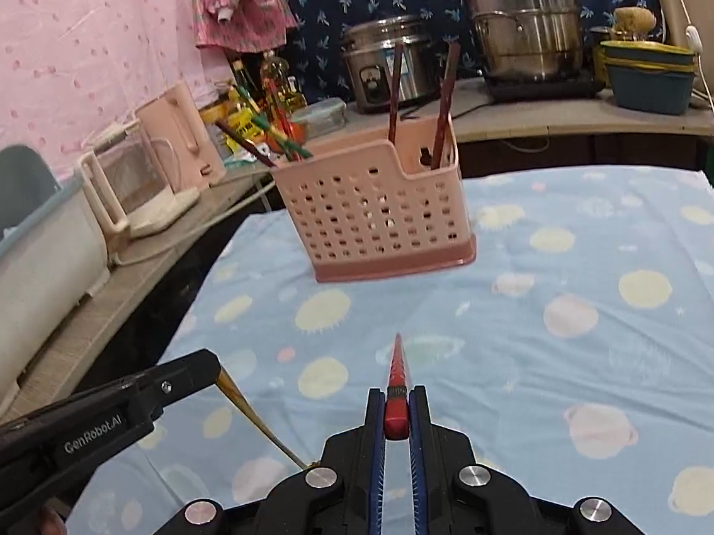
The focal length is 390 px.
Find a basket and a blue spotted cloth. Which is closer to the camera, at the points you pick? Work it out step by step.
Basket: pixel (369, 210), depth ~ 37.3 cm
Blue spotted cloth: pixel (617, 349), depth ~ 26.3 cm
Depths: 26.3 < 37.3
Answer: blue spotted cloth
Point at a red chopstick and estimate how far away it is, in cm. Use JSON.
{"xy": [453, 49], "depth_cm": 31.8}
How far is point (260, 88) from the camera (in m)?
1.038
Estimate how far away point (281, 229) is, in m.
0.597
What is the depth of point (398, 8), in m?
0.957
